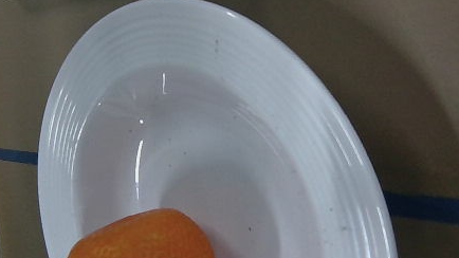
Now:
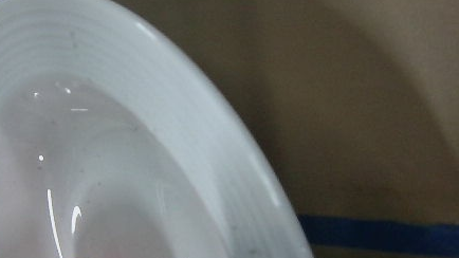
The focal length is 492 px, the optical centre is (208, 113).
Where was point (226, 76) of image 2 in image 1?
hidden
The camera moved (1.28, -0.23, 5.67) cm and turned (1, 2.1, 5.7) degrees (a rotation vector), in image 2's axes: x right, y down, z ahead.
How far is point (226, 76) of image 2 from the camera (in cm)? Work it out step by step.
In image 1: hidden, so can't triangulate
Depth by eye ~ 16.7 cm
